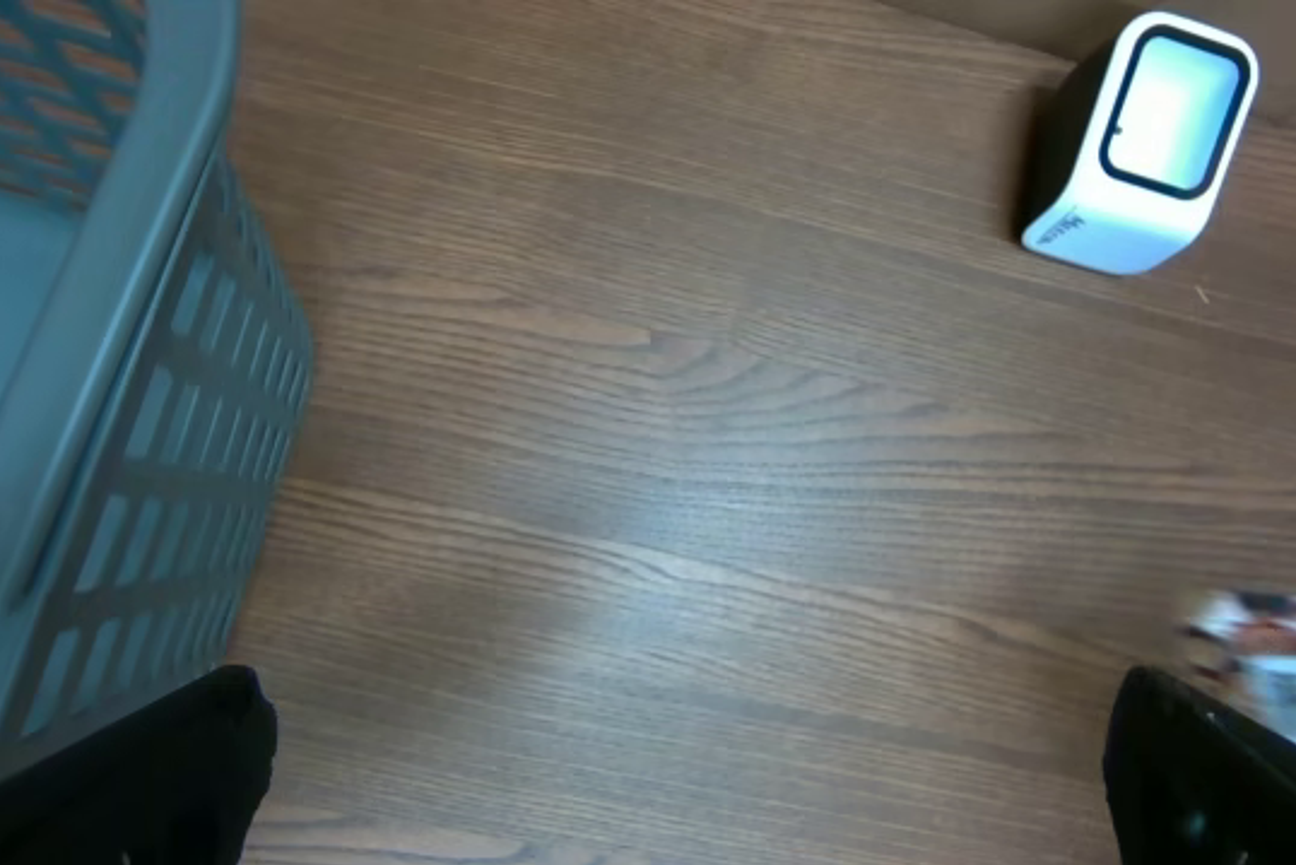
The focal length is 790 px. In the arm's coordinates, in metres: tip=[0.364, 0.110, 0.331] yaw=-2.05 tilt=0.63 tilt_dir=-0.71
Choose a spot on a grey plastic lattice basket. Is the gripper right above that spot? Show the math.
Grey plastic lattice basket: at (97, 345)
Where the gripper would land: (548, 594)
Gap right in the picture ≈ -0.104 m
Gap up in the picture ≈ 0.061 m
Picture right, in the arm's axes = (cos(yaw), sin(yaw)) = (cos(-2.05), sin(-2.05)) = (-0.461, -0.887)
Picture up, in the arm's axes = (-sin(yaw), cos(yaw)) = (0.887, -0.461)
Move = gap right * picture right + gap up * picture up = -0.104 * (-0.461, -0.887) + 0.061 * (0.887, -0.461) = (0.102, 0.064) m
Goal = tip + move = (0.364, 0.110) + (0.102, 0.064) = (0.466, 0.174) m
Distance to move = sqrt(0.102^2 + 0.064^2) = 0.120 m
Lined up (within 0.02 m)? 0.120 >= 0.02, so no
